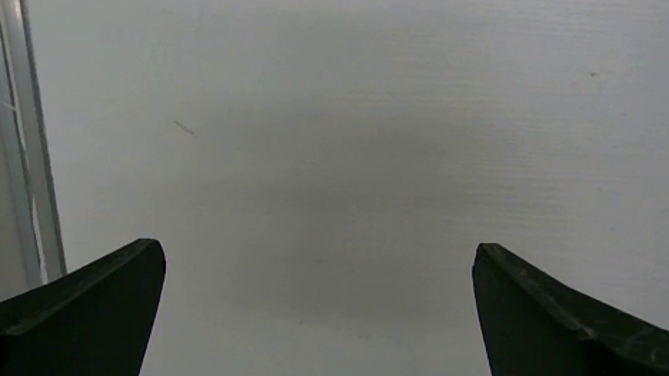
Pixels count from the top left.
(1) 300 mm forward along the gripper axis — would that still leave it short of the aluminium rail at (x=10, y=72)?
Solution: no
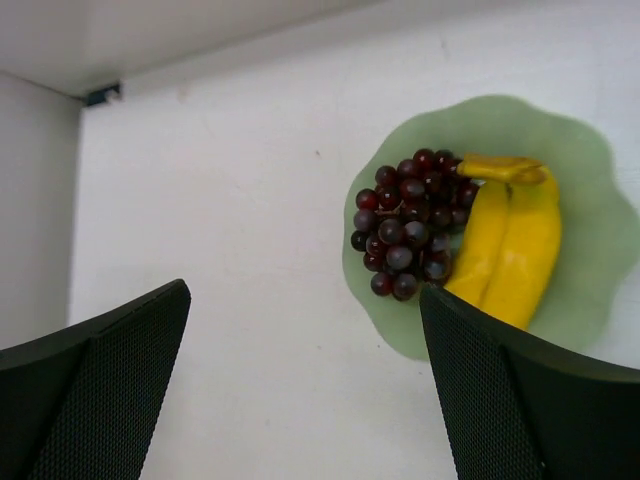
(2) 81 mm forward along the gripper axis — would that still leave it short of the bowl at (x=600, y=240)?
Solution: yes
